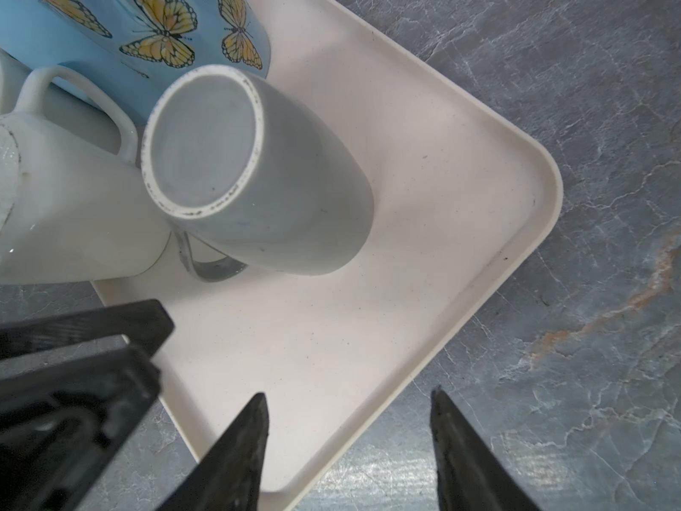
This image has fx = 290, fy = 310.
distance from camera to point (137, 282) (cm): 23.6
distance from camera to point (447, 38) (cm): 18.1
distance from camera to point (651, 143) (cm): 14.4
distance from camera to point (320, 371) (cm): 18.2
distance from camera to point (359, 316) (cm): 17.8
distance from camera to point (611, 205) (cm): 14.7
